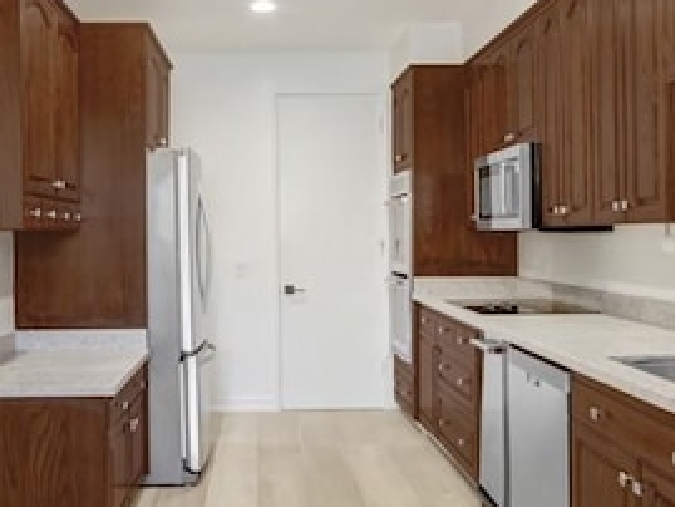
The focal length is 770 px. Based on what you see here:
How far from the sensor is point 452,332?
4.31 m

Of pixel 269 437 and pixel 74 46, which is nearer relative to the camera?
pixel 74 46

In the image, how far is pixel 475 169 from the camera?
4828mm

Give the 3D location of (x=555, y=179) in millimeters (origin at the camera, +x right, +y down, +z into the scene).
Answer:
(1027, -350, 3615)

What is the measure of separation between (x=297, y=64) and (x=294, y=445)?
293 centimetres

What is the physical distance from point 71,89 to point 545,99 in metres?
2.38

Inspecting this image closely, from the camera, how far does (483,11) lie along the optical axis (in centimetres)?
500

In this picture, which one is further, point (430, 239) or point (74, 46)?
point (430, 239)

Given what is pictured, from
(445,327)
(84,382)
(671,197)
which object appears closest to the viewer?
(671,197)

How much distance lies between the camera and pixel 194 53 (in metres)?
6.01

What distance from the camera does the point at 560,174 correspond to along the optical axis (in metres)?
3.56

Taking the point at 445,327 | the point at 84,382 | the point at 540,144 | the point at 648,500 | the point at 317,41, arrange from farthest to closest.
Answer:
the point at 317,41, the point at 445,327, the point at 540,144, the point at 84,382, the point at 648,500

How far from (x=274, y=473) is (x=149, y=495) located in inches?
29.0

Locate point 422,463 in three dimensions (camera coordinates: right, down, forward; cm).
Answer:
(51, 125, 459)

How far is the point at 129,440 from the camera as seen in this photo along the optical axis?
3.75 meters

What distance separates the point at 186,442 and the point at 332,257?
2.24 metres

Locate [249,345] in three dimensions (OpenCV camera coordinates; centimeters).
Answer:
(-69, 71, 602)

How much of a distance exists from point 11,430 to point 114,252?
1268mm

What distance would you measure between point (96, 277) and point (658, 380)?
298 centimetres

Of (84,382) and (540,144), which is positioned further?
(540,144)

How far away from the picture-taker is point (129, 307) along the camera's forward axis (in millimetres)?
4129

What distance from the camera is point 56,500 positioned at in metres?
3.11

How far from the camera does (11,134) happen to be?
122 inches
